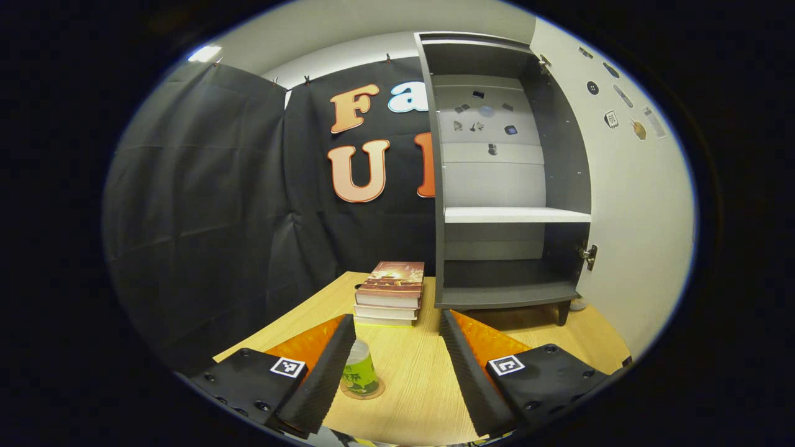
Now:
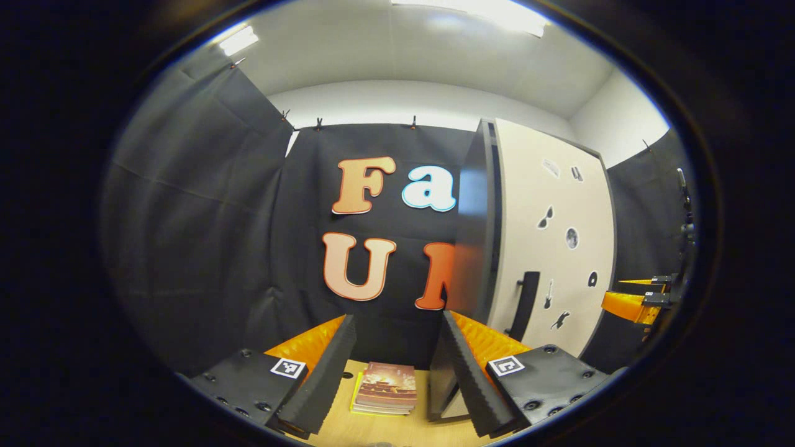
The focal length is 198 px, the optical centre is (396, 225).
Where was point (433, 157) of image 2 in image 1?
[409, 76]
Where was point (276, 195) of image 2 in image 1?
[283, 137]
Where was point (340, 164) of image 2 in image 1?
[332, 99]
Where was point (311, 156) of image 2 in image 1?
[307, 103]
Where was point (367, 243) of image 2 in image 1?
[365, 147]
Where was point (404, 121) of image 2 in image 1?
[379, 59]
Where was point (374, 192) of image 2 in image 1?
[363, 110]
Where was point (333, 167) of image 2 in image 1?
[327, 104]
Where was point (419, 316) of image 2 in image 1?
[421, 209]
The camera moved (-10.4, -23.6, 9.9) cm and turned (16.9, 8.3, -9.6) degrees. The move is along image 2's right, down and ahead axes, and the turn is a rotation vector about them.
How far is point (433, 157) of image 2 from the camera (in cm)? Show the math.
In image 1: (409, 76)
Lens distortion: too large to triangulate
Estimated depth ≈ 87.3 cm
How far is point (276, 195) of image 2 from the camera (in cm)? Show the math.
In image 1: (283, 137)
Lens distortion: too large to triangulate
Estimated depth ≈ 81.9 cm
